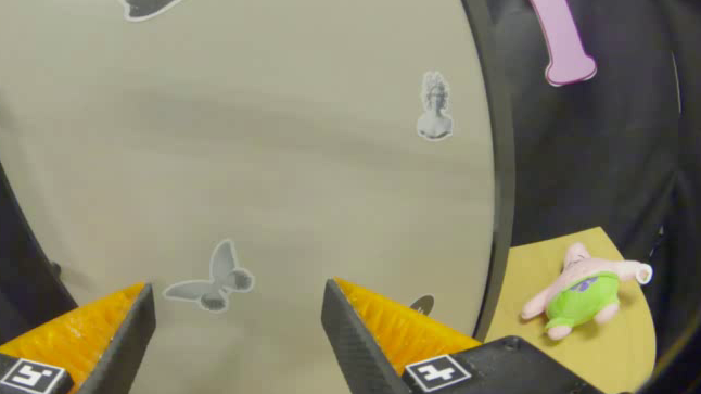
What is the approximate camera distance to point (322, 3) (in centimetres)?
19.8

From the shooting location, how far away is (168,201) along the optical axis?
180 mm

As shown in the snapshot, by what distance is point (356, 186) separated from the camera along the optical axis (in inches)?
9.45

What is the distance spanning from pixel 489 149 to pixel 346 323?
0.236 meters

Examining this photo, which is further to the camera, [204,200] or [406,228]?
[406,228]

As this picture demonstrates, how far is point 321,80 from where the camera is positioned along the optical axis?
0.686 feet

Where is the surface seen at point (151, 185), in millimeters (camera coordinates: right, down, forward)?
(-111, -6, 173)

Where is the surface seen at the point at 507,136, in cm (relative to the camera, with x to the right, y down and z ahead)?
(15.1, -5.6, 29.9)

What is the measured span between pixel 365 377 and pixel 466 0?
0.982 ft

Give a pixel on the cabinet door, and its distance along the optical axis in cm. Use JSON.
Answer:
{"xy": [228, 101], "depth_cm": 18.4}

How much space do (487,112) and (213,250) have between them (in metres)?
0.255

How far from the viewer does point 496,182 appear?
1.030ft

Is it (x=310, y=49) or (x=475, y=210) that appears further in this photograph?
(x=475, y=210)

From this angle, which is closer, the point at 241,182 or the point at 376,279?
the point at 241,182

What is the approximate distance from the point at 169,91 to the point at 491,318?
0.445 m

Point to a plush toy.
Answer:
[578, 291]

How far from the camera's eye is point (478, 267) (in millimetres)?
341

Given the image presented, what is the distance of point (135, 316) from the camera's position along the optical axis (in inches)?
4.21

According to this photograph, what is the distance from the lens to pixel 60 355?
66 millimetres
